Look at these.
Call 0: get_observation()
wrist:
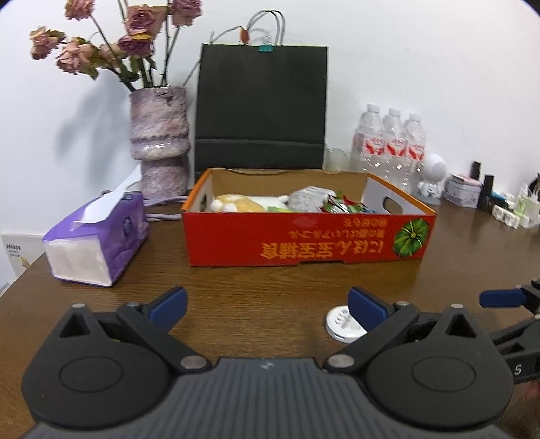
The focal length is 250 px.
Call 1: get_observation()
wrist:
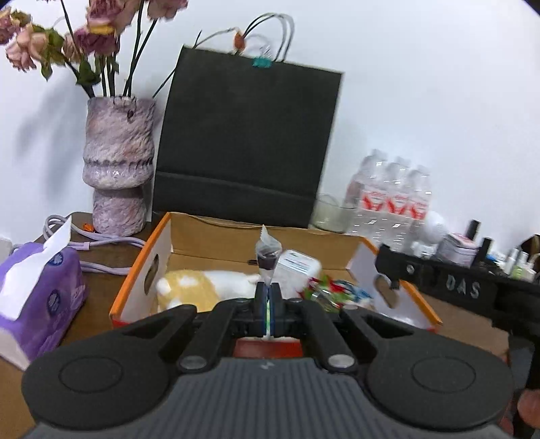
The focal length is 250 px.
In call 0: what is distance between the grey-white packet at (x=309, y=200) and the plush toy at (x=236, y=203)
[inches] 6.2
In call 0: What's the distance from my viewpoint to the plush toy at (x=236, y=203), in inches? 11.5
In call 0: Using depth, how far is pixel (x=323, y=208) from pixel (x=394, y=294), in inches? 6.9
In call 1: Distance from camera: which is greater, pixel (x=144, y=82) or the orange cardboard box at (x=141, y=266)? pixel (x=144, y=82)
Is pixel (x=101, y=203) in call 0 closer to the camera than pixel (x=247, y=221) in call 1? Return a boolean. true
